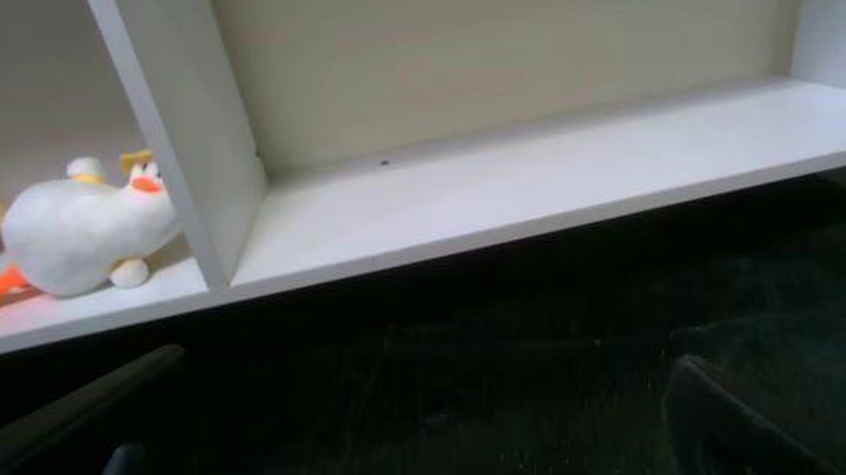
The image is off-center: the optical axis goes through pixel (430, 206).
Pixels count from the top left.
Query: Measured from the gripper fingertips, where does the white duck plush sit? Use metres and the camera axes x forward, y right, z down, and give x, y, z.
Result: [0.209, -0.216, -0.018]
